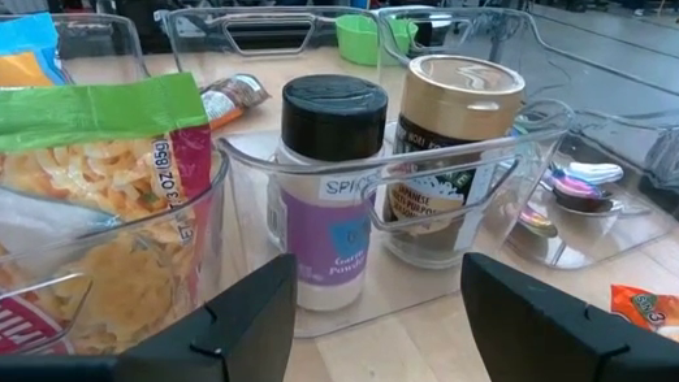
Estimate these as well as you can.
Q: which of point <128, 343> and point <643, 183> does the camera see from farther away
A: Point <643, 183>
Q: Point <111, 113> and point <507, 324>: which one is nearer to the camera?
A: Point <507, 324>
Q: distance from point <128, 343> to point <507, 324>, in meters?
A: 0.119 m
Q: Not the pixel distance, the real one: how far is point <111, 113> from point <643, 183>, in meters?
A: 0.390 m
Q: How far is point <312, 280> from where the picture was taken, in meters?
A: 0.204 m
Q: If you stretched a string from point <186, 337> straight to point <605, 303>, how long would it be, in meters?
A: 0.264 m
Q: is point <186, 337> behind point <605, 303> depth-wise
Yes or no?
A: No
